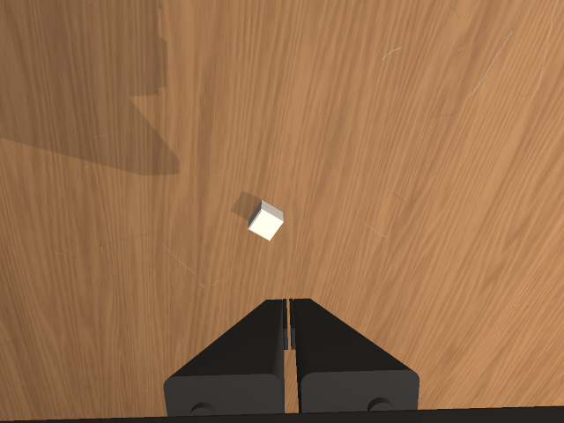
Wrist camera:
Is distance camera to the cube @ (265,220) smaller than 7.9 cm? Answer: no
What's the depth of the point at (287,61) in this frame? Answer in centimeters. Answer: 15.9 cm
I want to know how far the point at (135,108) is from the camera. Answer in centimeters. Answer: 16.7 cm
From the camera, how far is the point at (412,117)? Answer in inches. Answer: 6.9 in
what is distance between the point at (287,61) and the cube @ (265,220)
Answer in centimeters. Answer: 9.2 cm
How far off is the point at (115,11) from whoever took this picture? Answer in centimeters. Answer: 14.7 cm
